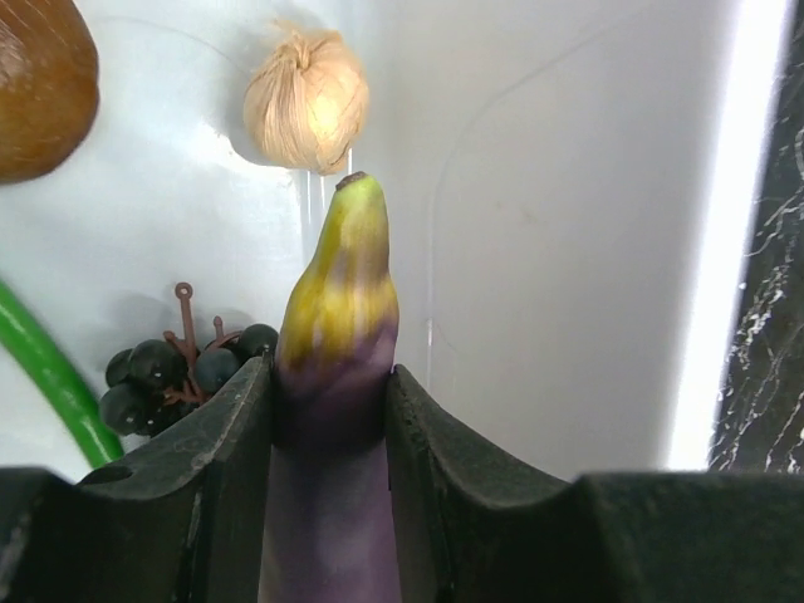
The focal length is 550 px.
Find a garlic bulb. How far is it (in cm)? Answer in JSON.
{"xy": [307, 99], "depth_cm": 18.6}
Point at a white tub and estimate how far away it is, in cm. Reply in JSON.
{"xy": [567, 250], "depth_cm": 15.2}
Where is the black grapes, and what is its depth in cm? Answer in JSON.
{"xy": [179, 371], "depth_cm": 20.4}
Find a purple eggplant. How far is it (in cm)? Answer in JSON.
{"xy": [341, 289], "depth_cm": 12.3}
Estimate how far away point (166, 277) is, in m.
0.22
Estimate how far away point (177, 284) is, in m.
0.22
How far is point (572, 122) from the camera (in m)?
0.14
